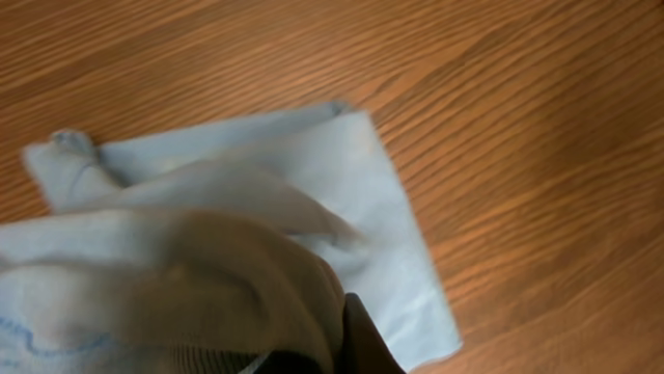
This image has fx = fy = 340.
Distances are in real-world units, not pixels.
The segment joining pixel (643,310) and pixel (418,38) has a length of 27.5 centimeters.
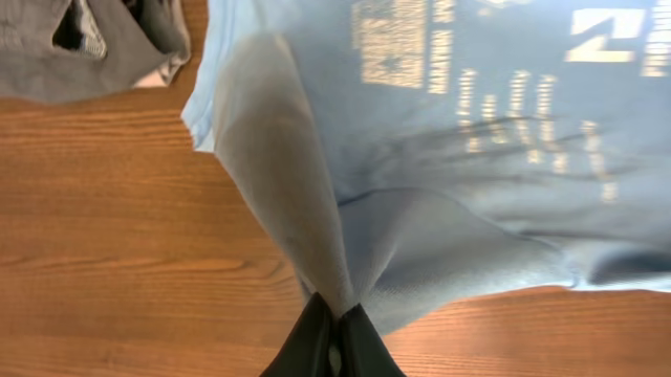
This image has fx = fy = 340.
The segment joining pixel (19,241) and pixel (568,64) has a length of 58.9 centimeters.
